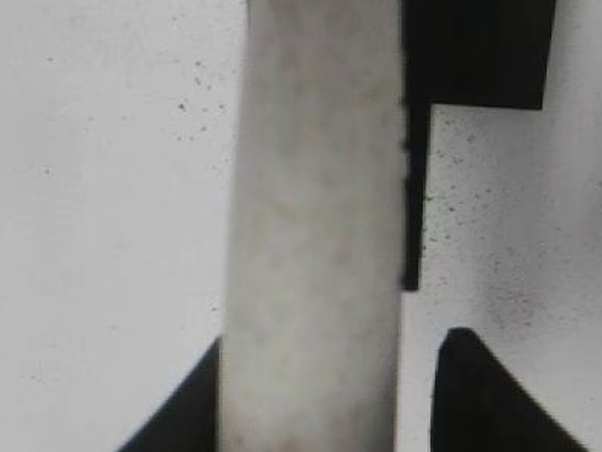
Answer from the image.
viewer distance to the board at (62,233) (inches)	9.4
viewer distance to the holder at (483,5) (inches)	7.3
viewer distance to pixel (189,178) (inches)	8.8
